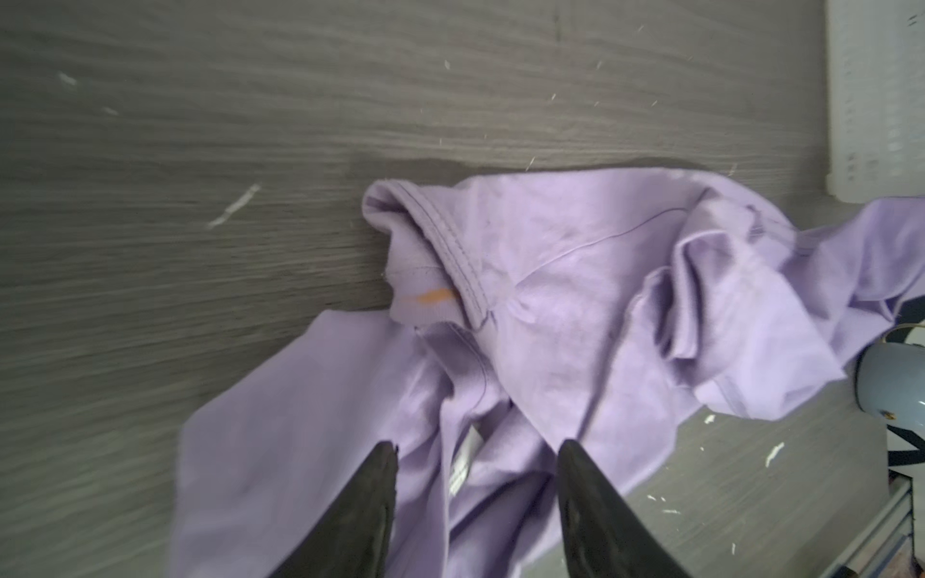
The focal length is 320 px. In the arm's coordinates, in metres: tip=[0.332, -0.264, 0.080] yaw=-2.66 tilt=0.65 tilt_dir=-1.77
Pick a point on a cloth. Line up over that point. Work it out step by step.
Cloth: at (608, 299)
Spot straight below the gripper: (417, 403)
Error right in the picture: about 0.100 m
Error up in the picture: about 0.041 m
Picture right, in the arm's axes = (cos(yaw), sin(yaw)) = (cos(-2.66), sin(-2.66)) = (-0.886, -0.463)
Picture up, in the arm's axes = (-sin(yaw), cos(yaw)) = (0.463, -0.886)
Move = error right * picture right + error up * picture up = 0.100 * (-0.886, -0.463) + 0.041 * (0.463, -0.886) = (-0.070, -0.083) m
Goal = tip + move = (0.332, -0.264) + (-0.070, -0.083) = (0.262, -0.347) m
Distance to move = sqrt((-0.070)^2 + (-0.083)^2) = 0.109 m
Lined up already (within 0.02 m)? 0.109 >= 0.02, so no
